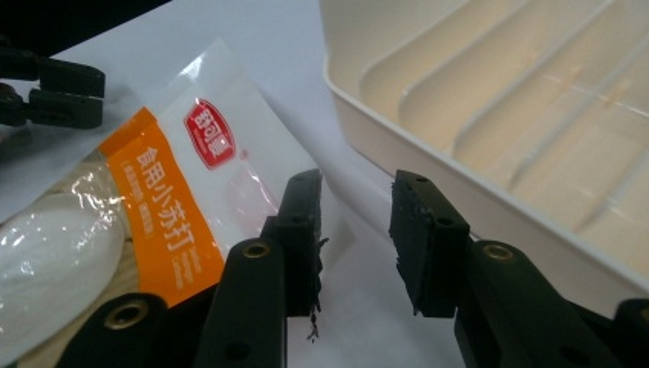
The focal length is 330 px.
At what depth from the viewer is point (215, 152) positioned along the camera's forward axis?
0.174 meters

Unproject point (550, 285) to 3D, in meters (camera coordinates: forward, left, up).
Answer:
(0.060, -0.041, -0.019)

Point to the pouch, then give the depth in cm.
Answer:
(164,187), 17.8 cm

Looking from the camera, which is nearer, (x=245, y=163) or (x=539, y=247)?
(x=539, y=247)

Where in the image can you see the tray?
(496, 98)

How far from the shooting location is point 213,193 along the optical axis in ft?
0.544

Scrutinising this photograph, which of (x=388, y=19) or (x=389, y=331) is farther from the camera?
(x=388, y=19)

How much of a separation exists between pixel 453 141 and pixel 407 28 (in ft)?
0.254

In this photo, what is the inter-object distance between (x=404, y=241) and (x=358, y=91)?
0.118m

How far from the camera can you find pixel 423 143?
0.141 m

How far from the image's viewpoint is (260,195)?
0.509 ft

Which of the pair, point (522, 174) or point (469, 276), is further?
point (522, 174)

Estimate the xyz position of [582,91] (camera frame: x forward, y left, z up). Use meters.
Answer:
(0.209, -0.164, 0.058)

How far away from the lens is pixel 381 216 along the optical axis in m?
0.182

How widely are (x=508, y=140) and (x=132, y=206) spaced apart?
8.51 inches

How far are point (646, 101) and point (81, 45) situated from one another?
485 mm

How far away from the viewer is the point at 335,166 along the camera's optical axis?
0.208 m

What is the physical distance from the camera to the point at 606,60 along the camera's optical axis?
7.45 inches

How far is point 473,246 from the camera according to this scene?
0.238 ft
